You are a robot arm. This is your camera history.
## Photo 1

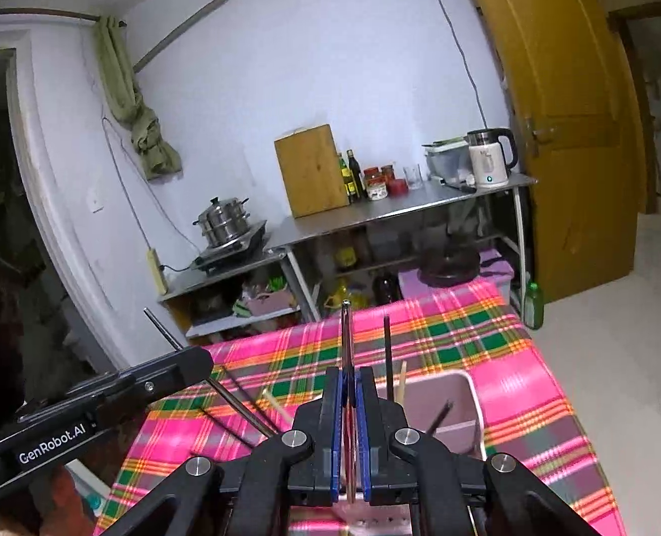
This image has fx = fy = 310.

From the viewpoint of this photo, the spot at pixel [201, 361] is 14 cm away.
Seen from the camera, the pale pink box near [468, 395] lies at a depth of 23 cm.
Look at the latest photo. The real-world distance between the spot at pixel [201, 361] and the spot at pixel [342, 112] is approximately 158 cm.
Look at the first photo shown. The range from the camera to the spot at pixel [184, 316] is 154 cm.
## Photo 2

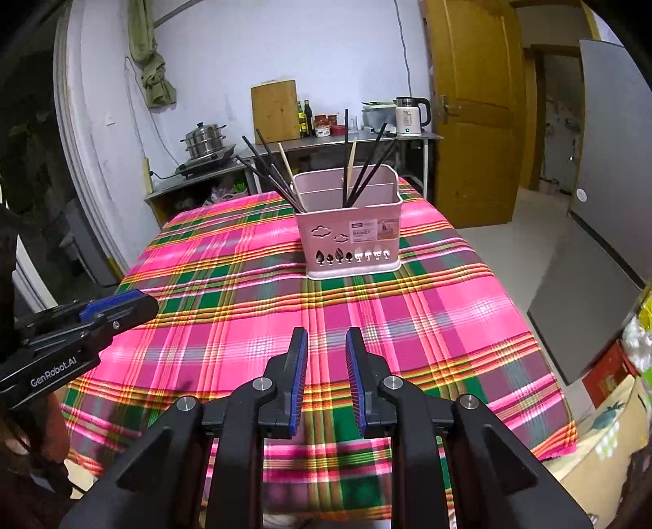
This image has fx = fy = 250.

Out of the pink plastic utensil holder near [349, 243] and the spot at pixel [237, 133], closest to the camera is the pink plastic utensil holder near [349, 243].
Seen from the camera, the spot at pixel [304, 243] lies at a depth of 35 cm.
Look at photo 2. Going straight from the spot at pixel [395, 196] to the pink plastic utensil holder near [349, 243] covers 10 cm.
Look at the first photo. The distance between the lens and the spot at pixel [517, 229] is 122 cm.
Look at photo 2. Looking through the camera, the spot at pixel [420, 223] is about 47 cm away.
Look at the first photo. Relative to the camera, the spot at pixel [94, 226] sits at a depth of 111 cm.
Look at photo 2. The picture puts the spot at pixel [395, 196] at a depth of 34 cm.
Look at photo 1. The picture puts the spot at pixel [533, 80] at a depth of 95 cm.
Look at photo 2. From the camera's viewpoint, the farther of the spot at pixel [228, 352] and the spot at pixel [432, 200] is the spot at pixel [432, 200].
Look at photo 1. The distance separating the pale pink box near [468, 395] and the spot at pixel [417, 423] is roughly 7 cm.
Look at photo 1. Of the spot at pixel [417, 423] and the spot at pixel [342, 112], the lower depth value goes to the spot at pixel [417, 423].
